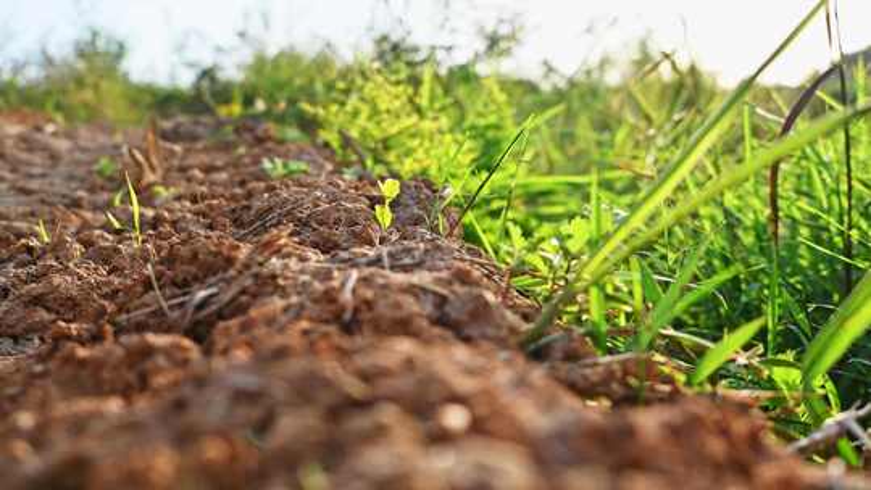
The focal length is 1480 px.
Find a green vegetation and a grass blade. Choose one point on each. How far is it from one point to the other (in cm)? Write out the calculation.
Green vegetation: at (387, 199), depth ≈ 95.7 cm
Grass blade: at (725, 350), depth ≈ 75.3 cm
Gap in the image plane ≈ 19.7 cm
Depth gap = 95.7 − 75.3 = 20.4 cm
Total distance = √(gap in the image plane² + depth gap²) = √(19.7² + 20.4²) = 28.4 cm
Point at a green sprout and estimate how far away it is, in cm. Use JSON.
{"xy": [134, 211], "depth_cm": 96.4}
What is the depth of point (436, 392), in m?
0.62
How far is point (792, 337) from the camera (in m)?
1.13
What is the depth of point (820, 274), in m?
1.17
